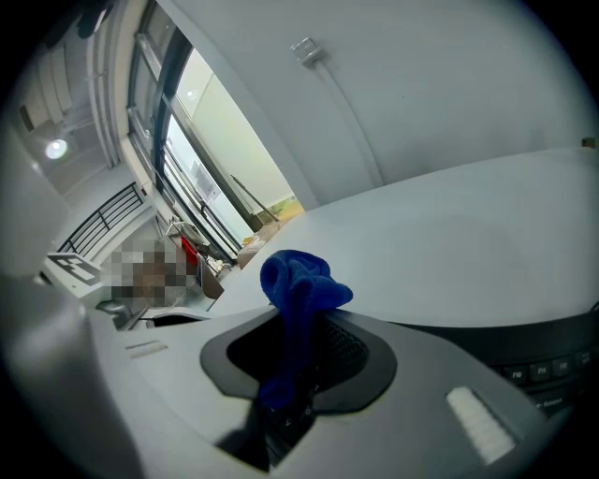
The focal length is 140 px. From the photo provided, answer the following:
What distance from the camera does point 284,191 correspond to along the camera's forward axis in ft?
3.636

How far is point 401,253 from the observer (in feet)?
0.525

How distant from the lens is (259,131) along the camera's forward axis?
505 millimetres

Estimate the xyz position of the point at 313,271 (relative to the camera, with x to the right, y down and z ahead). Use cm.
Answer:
(0.8, 2.7, 10.3)

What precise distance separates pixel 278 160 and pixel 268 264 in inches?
22.98

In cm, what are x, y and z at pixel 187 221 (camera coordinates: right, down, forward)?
(-225.9, -29.1, 234.8)

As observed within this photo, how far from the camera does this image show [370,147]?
1.332 ft

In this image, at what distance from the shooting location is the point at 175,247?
2.046 meters

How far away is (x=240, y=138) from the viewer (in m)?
0.945

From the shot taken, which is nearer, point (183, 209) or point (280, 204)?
point (280, 204)

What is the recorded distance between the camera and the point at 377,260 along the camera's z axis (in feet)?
0.574

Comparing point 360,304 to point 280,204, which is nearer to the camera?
point 360,304

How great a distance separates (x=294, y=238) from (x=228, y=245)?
210.7 cm

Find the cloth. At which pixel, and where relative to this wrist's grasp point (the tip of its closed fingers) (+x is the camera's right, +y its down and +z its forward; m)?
(294, 290), offset (0.002, -0.015, -0.013)

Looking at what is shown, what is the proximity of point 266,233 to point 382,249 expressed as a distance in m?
0.726

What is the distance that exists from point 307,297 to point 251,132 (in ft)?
3.893

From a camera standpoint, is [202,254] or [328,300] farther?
[202,254]

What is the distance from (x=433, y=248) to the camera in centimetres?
13.4
